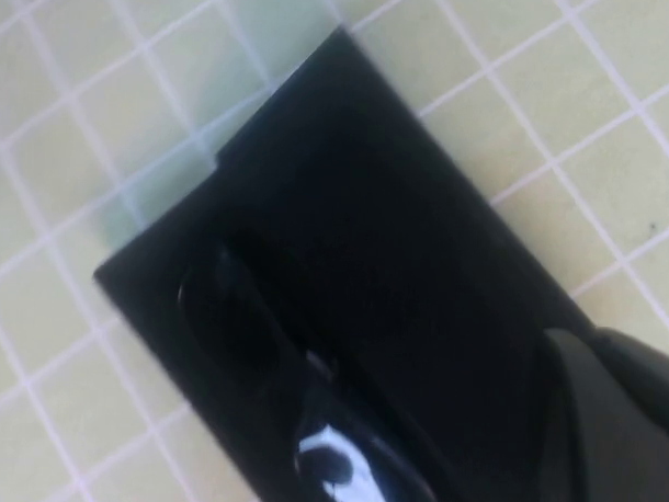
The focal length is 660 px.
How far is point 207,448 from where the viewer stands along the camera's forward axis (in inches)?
11.80

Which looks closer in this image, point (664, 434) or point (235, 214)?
point (664, 434)

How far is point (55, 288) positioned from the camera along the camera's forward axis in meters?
0.319

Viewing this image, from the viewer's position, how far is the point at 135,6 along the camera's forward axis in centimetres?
33.7

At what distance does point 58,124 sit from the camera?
333mm

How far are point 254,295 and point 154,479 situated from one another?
97mm

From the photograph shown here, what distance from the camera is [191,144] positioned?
0.324 meters

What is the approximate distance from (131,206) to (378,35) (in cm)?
14.5

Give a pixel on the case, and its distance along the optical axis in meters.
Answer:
(398, 203), 0.274 meters

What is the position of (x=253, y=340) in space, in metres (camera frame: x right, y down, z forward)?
(-0.033, 0.036, 0.269)

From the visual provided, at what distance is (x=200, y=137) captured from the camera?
1.062 feet

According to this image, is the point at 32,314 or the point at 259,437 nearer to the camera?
the point at 259,437

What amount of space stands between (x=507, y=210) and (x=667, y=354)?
0.089 meters

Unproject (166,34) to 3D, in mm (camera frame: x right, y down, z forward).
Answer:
(-83, -107, 333)

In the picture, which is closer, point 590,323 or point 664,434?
point 664,434

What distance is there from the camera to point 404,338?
26.6 cm

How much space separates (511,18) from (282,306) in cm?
17.3

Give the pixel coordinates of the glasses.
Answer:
(309, 449)

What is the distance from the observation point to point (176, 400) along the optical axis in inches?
12.01
